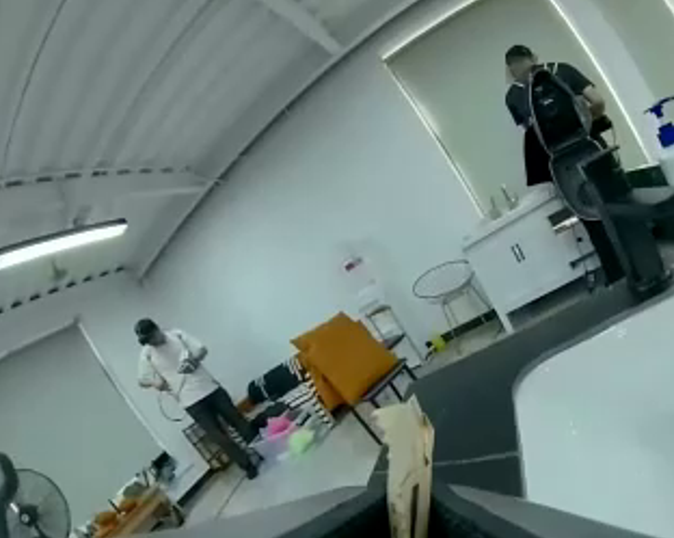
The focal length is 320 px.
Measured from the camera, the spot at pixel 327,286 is 3.38 m away.
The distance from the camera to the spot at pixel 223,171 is 3.45 m.
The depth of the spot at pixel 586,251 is 1.89 m.
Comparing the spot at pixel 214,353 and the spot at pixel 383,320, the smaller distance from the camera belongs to the spot at pixel 383,320.
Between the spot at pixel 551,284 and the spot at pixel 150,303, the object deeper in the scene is the spot at pixel 150,303.
